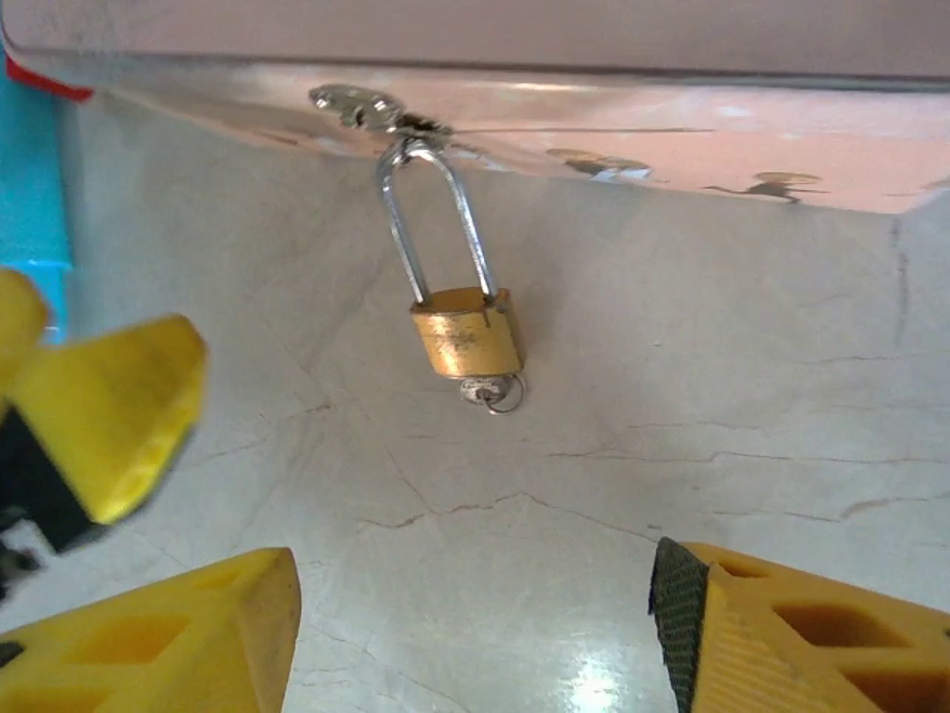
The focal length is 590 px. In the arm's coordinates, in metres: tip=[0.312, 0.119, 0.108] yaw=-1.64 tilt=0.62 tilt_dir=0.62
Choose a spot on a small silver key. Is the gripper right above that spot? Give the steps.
Small silver key: at (495, 391)
Where the gripper would land: (605, 473)
Gap right in the image ≈ -0.035 m
Gap up in the image ≈ 0.025 m
Image right, in the arm's axes = (cos(yaw), sin(yaw)) = (cos(-1.64), sin(-1.64)) = (-0.069, -0.998)
Image up, in the arm's axes = (-sin(yaw), cos(yaw)) = (0.998, -0.069)
Move = gap right × image right + gap up × image up = -0.035 × (-0.069, -0.998) + 0.025 × (0.998, -0.069) = (0.027, 0.033) m
Goal = tip + move = (0.312, 0.119) + (0.027, 0.033) = (0.339, 0.152) m
Distance to move = √(0.027² + 0.033²) = 0.043 m
Lined up (within 0.02 m)? 0.043 ≥ 0.02, so no
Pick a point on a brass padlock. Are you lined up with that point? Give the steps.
Brass padlock: at (465, 337)
Where the gripper would land: (605, 473)
Gap right in the image ≈ -0.034 m
Gap up in the image ≈ 0.042 m
Image right, in the arm's axes = (cos(yaw), sin(yaw)) = (cos(-1.64), sin(-1.64)) = (-0.069, -0.998)
Image up, in the arm's axes = (-sin(yaw), cos(yaw)) = (0.998, -0.069)
Move = gap right × image right + gap up × image up = -0.034 × (-0.069, -0.998) + 0.042 × (0.998, -0.069) = (0.044, 0.031) m
Goal = tip + move = (0.312, 0.119) + (0.044, 0.031) = (0.356, 0.150) m
Distance to move = √(0.044² + 0.031²) = 0.054 m
Lined up (within 0.02 m)? 0.054 ≥ 0.02, so no
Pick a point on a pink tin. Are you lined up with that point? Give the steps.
Pink tin: at (594, 104)
Where the gripper would land: (605, 473)
Gap right in the image ≈ 0.017 m
Gap up in the image ≈ 0.077 m
Image right, in the arm's axes = (cos(yaw), sin(yaw)) = (cos(-1.64), sin(-1.64)) = (-0.069, -0.998)
Image up, in the arm's axes = (-sin(yaw), cos(yaw)) = (0.998, -0.069)
Move = gap right × image right + gap up × image up = 0.017 × (-0.069, -0.998) + 0.077 × (0.998, -0.069) = (0.076, -0.022) m
Goal = tip + move = (0.312, 0.119) + (0.076, -0.022) = (0.388, 0.097) m
Distance to move = √(0.076² + (-0.022)²) = 0.079 m
Lined up (within 0.02 m)? 0.079 ≥ 0.02, so no
